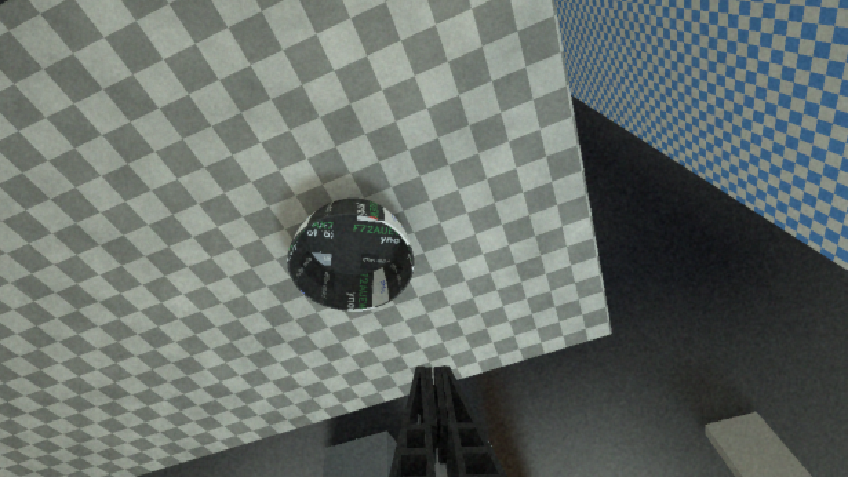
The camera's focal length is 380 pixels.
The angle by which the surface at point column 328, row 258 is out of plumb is 89°.
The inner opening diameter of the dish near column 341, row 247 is 111mm.
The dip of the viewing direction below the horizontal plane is 53°.
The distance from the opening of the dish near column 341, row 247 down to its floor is 41mm.
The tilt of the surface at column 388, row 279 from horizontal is 75°.
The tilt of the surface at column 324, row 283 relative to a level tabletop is 75°.
